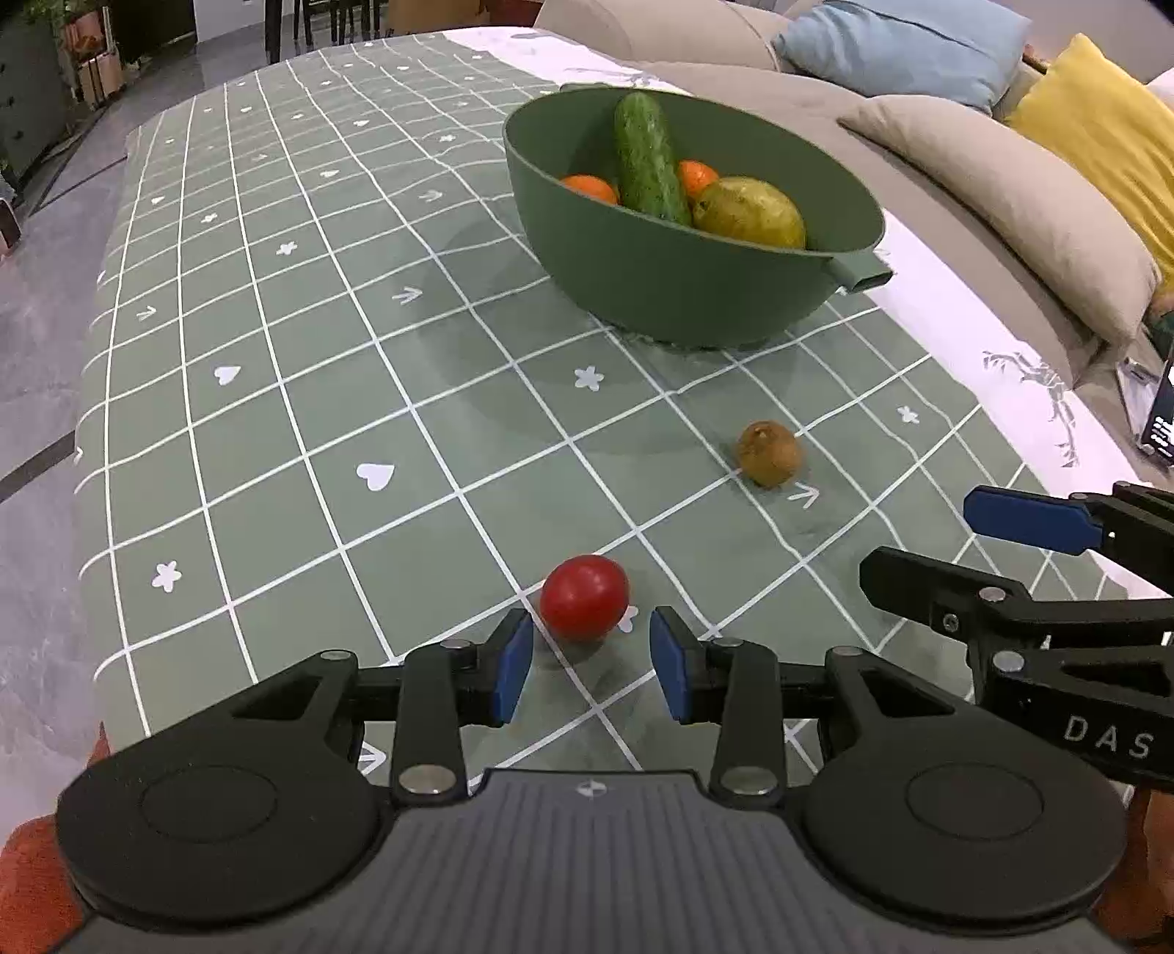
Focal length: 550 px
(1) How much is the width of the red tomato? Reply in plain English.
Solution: Side to side, the width of the red tomato is about 2.9 cm.
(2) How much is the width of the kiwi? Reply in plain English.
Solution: Side to side, the width of the kiwi is about 2.8 cm.
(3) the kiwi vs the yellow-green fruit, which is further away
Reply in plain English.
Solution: Of the kiwi and the yellow-green fruit, the one sitting further away is the yellow-green fruit.
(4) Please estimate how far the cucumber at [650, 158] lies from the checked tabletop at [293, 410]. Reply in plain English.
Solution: From the cucumber to the checked tabletop it is 22.2 cm.
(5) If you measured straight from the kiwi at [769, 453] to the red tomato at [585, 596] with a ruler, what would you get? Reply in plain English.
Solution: The real-world distance between the kiwi and the red tomato is approximately 10.0 cm.
